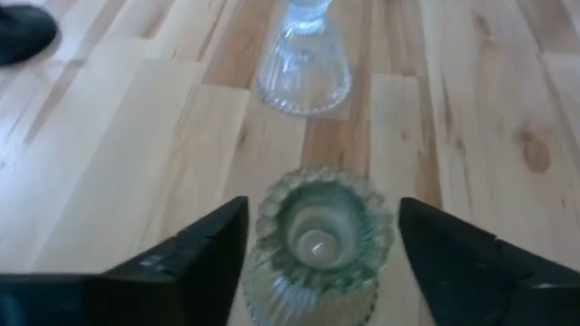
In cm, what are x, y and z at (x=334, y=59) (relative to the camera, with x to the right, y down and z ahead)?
(3.1, -7.2, 21.8)

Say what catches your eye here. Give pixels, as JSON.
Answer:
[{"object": "clear glass holder", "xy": [319, 248]}]

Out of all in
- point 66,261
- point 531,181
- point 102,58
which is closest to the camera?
point 66,261

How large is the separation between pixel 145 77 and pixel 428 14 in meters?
0.248

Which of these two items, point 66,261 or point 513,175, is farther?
point 513,175

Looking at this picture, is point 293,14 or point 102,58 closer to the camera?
point 293,14

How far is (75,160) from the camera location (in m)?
0.208

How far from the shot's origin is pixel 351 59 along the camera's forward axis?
25.3 centimetres

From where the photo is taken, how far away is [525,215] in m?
0.185

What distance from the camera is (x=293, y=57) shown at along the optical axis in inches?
8.18

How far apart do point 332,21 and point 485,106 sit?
0.470ft

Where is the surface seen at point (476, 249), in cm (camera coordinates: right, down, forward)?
(4.1, 1.9, 6.7)

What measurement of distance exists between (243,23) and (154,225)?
7.31 inches

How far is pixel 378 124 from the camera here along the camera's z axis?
0.722 ft

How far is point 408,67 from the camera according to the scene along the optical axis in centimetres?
24.7

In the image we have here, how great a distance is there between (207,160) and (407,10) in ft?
0.739

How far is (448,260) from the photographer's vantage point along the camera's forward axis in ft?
0.253

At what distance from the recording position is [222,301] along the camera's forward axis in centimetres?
8.2
